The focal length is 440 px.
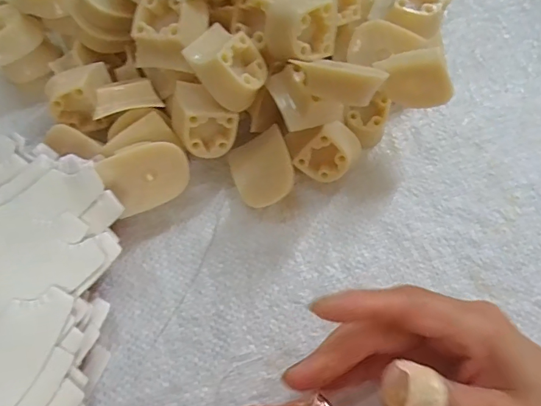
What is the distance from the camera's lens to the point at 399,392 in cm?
16.2

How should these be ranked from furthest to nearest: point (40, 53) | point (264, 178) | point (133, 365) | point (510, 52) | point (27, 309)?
point (510, 52), point (40, 53), point (264, 178), point (133, 365), point (27, 309)

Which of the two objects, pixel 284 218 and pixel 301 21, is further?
pixel 284 218

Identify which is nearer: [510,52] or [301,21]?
[301,21]

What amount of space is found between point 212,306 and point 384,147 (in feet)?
0.515

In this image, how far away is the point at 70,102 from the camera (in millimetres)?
273

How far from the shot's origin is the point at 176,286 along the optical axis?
10.44 inches

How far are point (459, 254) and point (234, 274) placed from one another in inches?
5.51

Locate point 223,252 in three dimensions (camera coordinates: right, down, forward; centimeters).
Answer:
(-2.9, 3.0, 27.4)

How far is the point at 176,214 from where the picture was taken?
0.935ft

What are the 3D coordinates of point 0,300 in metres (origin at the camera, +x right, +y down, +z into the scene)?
(-0.134, 0.049, 0.221)

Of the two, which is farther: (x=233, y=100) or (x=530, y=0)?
(x=530, y=0)

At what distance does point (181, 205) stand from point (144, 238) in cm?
3.1

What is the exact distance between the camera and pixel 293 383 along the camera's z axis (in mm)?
197

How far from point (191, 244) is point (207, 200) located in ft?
0.101

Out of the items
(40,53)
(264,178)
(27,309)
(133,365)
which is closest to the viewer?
(27,309)

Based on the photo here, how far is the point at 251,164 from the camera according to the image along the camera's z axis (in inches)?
10.96

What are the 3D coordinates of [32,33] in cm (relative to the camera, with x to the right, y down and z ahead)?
(-15.7, -11.2, 29.2)

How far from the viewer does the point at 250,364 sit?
0.808 feet

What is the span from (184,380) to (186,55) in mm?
176

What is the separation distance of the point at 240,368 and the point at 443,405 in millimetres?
112

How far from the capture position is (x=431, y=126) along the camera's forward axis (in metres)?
0.314

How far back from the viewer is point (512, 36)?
0.350 meters
